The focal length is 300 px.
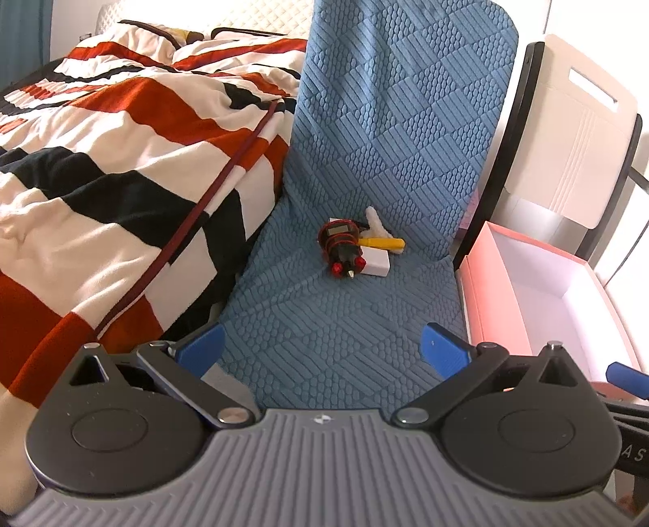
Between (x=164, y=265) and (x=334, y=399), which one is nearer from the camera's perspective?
(x=164, y=265)

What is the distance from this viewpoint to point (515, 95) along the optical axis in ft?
1.373

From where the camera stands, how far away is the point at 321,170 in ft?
1.792

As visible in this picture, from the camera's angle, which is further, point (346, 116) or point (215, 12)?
point (215, 12)

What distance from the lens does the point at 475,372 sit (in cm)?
7.7

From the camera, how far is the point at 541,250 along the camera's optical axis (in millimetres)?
515

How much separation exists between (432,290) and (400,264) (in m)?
0.080

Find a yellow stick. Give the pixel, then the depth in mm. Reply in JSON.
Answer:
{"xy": [383, 242], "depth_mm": 548}

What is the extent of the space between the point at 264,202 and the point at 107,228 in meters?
0.306

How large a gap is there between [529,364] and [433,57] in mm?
507

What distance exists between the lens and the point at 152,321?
11.08 inches

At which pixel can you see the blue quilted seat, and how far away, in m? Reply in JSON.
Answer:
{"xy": [325, 316], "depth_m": 0.443}

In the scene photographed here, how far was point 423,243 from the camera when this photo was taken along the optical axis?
593 mm

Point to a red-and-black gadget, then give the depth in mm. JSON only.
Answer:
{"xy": [341, 247], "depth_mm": 500}

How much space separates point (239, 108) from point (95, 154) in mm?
314

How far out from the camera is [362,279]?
0.519 m

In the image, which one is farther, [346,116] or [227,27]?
[227,27]

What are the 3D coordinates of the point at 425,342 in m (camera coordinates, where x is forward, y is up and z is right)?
(0.133, -0.041, 0.048)

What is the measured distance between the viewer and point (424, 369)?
1.284 feet

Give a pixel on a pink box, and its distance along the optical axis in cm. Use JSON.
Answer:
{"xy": [485, 284], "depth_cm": 45.9}

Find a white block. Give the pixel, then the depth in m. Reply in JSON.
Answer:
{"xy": [375, 264], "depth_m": 0.516}

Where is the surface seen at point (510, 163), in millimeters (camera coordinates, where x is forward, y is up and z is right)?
(468, 172, 350)
